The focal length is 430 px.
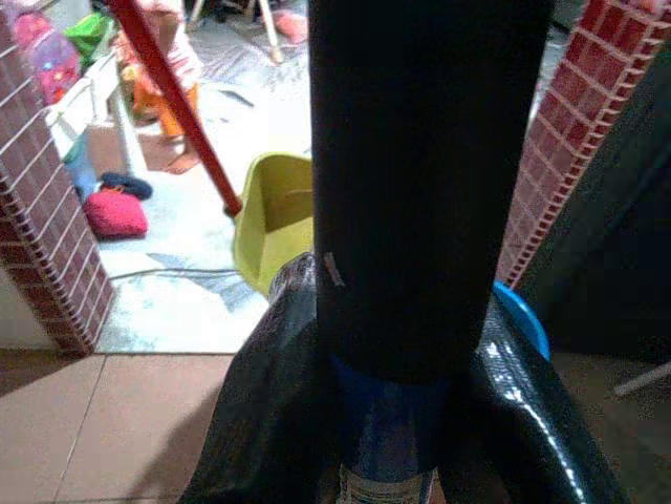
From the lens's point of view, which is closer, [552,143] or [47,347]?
[552,143]

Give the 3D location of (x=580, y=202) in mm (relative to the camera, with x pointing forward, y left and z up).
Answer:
(724, -409, 78)

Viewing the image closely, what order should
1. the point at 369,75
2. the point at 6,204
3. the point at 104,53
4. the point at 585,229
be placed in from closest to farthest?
the point at 369,75, the point at 6,204, the point at 585,229, the point at 104,53

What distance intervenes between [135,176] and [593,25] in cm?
118.9

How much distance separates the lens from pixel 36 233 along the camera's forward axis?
0.695 m

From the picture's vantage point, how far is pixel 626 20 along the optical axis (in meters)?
0.576

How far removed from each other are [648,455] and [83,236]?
3.978ft

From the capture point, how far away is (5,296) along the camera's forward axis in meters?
0.770

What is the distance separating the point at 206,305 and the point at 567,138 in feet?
2.686

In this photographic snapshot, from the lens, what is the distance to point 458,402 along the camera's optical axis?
0.201 feet

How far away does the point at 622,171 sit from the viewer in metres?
0.676

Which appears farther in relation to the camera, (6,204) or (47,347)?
(47,347)

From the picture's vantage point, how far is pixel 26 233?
2.212 feet

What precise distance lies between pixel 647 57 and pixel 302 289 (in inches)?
26.59

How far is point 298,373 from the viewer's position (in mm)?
57

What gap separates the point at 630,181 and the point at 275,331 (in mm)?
796

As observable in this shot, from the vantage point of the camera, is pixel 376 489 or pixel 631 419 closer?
pixel 376 489

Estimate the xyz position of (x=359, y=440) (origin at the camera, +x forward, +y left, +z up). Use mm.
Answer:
(66, -3, -30)

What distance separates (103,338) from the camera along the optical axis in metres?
0.924

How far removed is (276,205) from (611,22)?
0.560m

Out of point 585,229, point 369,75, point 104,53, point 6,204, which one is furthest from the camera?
point 104,53

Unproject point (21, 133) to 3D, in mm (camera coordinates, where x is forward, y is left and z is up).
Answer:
(657, 491, 176)

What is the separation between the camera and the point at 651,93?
23.11 inches
